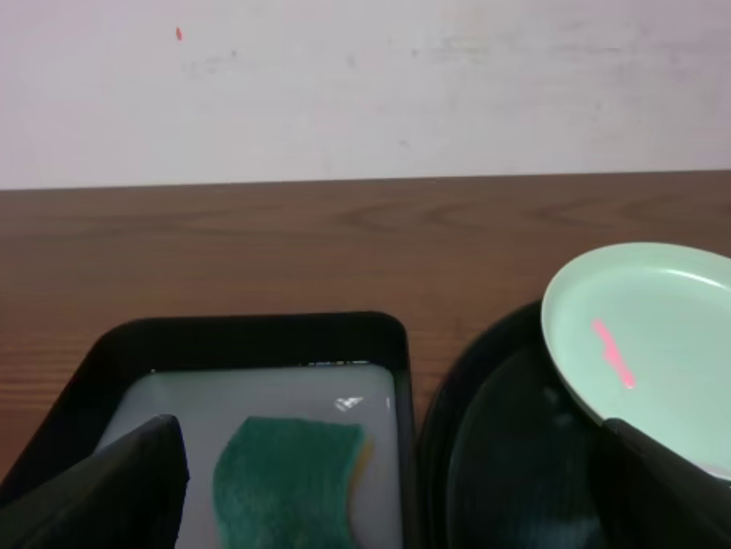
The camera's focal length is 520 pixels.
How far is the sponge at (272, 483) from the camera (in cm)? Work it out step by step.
Real size ≈ 6.3 cm
Edge pixels: (214, 483), (350, 483)
Apparent size = 350 - 214 = 136 px
Distance = focal length × real size / apparent size = 520 × 6.3 / 136 = 24.1 cm
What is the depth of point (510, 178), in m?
0.589
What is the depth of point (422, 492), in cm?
25.3
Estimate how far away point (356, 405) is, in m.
0.309
